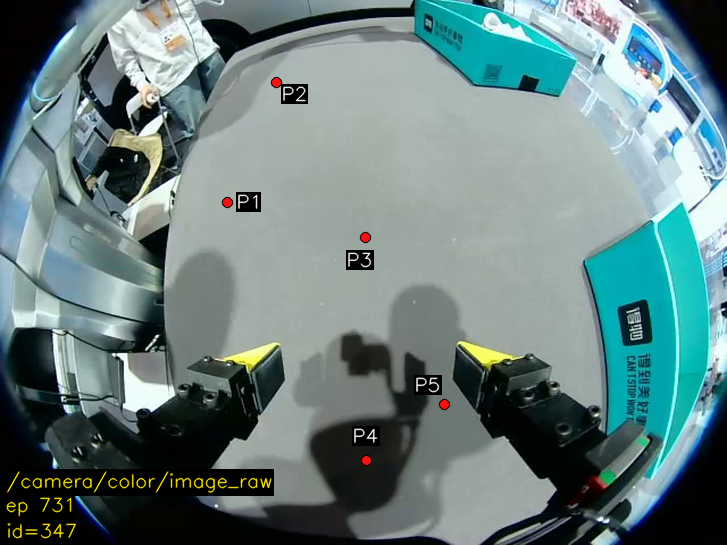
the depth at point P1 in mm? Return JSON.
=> {"answer_mm": 308}
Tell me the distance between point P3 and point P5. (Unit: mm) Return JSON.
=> {"answer_mm": 207}
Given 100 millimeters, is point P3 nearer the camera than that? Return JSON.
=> {"answer": false}
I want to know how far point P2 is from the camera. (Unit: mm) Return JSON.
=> {"answer_mm": 414}
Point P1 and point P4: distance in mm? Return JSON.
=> {"answer_mm": 385}
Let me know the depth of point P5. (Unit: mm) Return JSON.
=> {"answer_mm": 212}
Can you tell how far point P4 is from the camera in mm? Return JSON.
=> {"answer_mm": 196}
